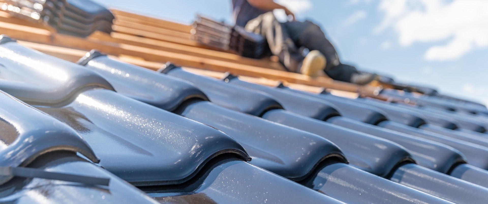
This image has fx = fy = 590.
How much distance separates the camera from the dark work trousers at x=297, y=39? Give it in cm. Round it. Don't use digits.
three hundred thirty-nine centimetres
How far from the camera would you say the gray ceramic roof tile at x=142, y=83 is? Give it in cm. Round it. Don't use digits.
one hundred fifty-three centimetres
Between the stacked tile bundle at x=229, y=37 and pixel x=186, y=91, which is at greater depth?
the stacked tile bundle at x=229, y=37
For this image, determine the depth of pixel x=331, y=163. Give it in cm. Round it. Don't use digits.
one hundred thirty-four centimetres
Pixel x=449, y=154 or pixel x=44, y=131, farther from camera?
pixel x=449, y=154
